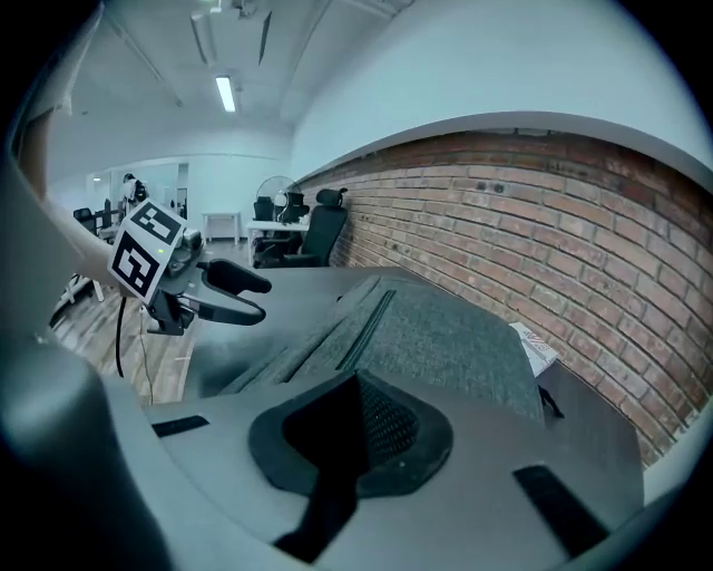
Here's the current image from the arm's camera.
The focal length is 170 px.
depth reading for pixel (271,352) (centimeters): 24
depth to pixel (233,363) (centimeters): 21
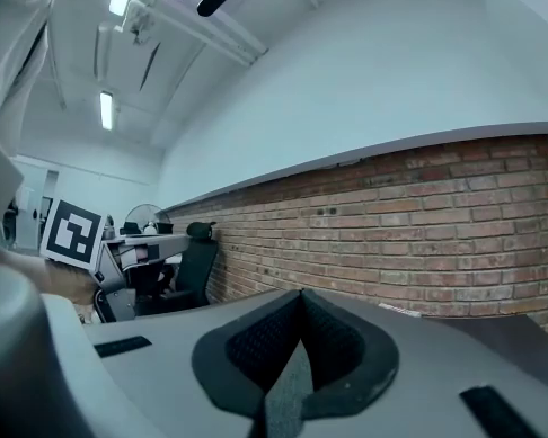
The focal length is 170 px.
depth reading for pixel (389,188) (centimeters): 60
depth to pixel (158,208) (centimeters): 322
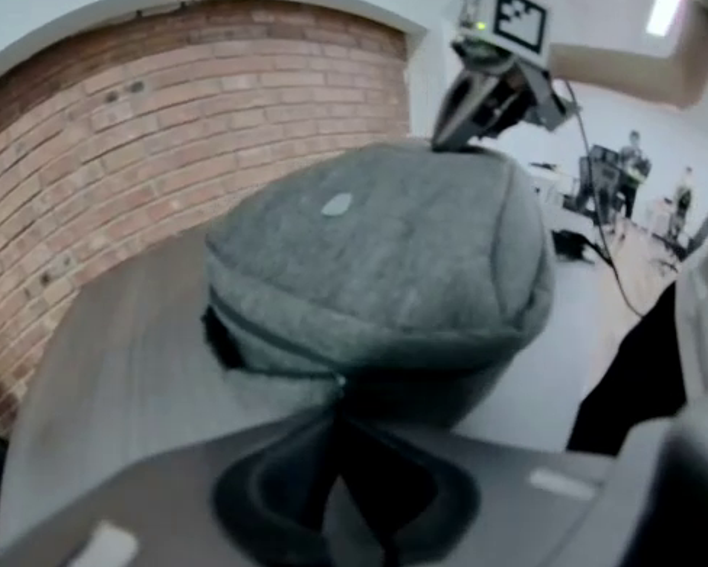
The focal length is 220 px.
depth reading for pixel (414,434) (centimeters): 7
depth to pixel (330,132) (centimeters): 72
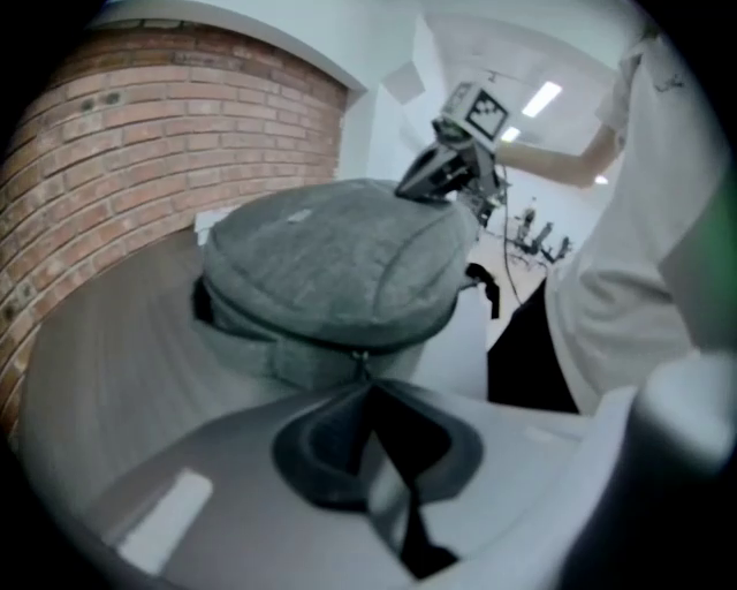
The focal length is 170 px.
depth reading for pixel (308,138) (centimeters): 63
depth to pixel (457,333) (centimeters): 19
